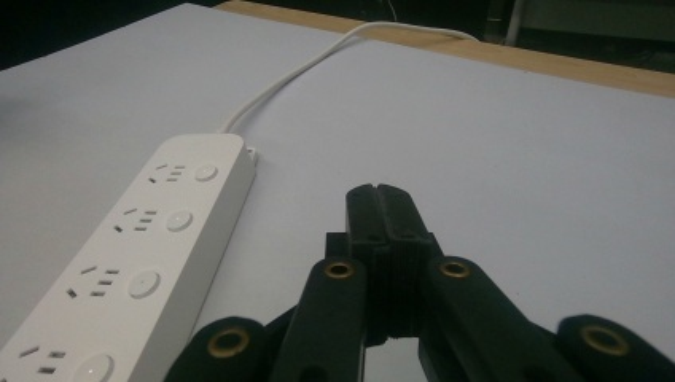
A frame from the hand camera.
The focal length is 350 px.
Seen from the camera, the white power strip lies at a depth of 0.170 m.
